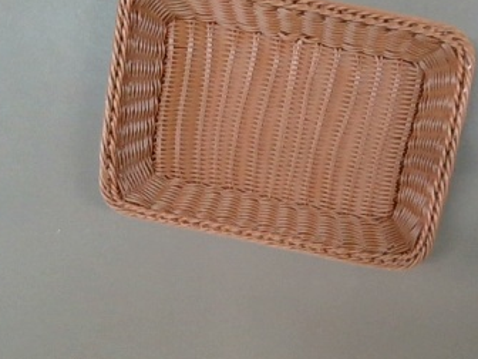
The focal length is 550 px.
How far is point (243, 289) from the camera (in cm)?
64.2
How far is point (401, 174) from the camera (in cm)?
60.3
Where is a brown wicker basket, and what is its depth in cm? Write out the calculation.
Location: (276, 117)
Endpoints: (110, 83), (454, 154)
Size in pixels = √((454 - 110)² + (154 - 83)²) = 351 px
Real size ≈ 34.5 cm
Depth = focal length × real size / size in pixels = 550 × 34.5 / 351 = 54.1 cm
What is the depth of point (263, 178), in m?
0.611
